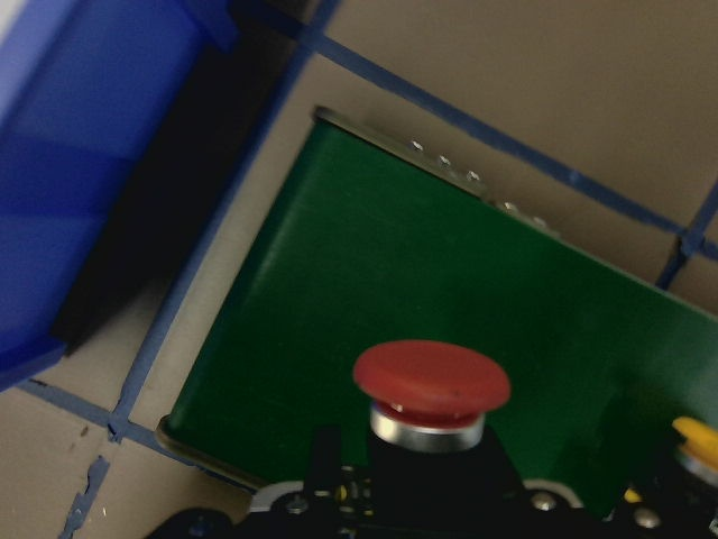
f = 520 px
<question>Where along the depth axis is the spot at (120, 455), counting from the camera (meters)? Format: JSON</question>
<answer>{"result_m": 0.301}</answer>
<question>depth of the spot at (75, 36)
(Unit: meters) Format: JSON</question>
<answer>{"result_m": 0.167}</answer>
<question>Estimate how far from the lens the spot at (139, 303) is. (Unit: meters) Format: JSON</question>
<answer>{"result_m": 0.292}</answer>
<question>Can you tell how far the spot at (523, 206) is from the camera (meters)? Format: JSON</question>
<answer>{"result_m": 0.295}</answer>
